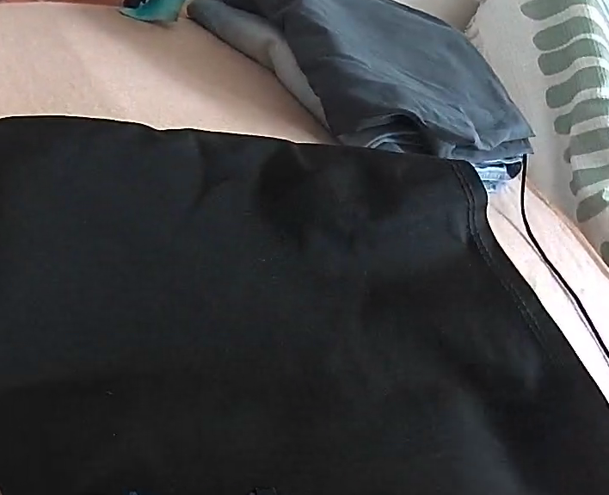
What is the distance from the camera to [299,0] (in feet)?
1.242

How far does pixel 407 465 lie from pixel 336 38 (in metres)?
0.300

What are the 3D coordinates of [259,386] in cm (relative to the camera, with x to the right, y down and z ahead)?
(-1.3, 3.9, 14.7)

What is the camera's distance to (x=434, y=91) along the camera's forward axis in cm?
40.7

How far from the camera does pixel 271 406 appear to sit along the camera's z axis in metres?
0.145

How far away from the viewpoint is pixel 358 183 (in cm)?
21.8

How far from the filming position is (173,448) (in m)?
0.119

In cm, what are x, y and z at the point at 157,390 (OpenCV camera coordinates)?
(-3.8, 3.6, 12.9)

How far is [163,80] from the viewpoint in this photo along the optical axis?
32.2cm

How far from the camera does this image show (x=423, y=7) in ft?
2.394

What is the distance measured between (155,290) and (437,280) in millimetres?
115

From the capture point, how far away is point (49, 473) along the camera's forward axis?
10.2 cm

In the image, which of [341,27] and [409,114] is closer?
[409,114]

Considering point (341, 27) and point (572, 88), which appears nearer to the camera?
point (341, 27)

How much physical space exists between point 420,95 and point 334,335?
0.246 metres

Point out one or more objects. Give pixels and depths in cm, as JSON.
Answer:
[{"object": "striped pillow", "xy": [589, 71], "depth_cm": 65.9}, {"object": "black pants", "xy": [247, 330], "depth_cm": 15.8}]

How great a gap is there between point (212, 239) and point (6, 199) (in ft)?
0.218

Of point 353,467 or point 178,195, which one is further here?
point 178,195
